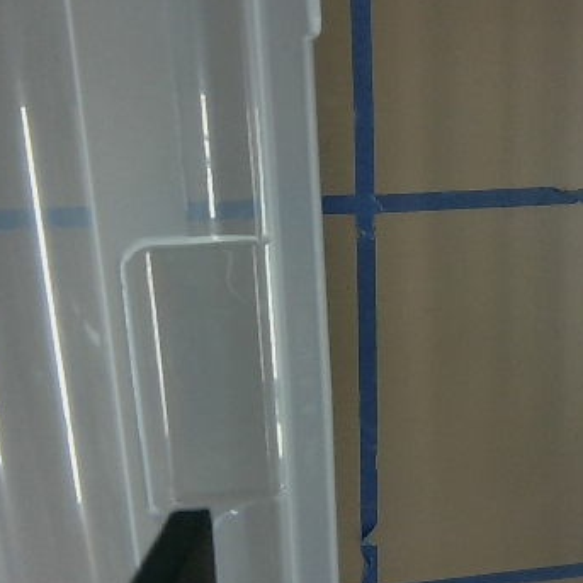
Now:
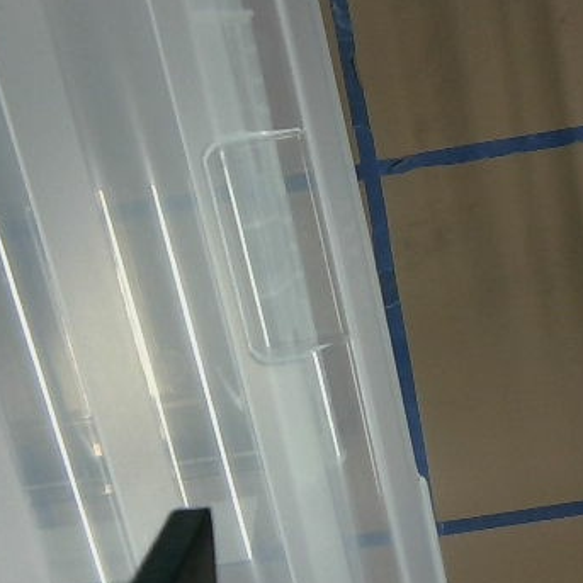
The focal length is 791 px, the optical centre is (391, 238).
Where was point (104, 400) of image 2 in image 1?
out of view
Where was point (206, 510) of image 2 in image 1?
on the gripper
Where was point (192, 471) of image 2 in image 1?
out of view
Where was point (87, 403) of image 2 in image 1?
out of view
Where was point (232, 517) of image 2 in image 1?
out of view
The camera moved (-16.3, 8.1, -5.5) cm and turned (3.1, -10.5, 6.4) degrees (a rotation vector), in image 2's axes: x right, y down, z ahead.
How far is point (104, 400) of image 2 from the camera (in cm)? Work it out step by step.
Match in image 1: out of view, so can't triangulate
Depth by eye ~ 47.7 cm
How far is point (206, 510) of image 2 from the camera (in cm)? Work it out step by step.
Match in image 1: it moves with the camera, so can't triangulate
Depth by eye ~ 14.4 cm
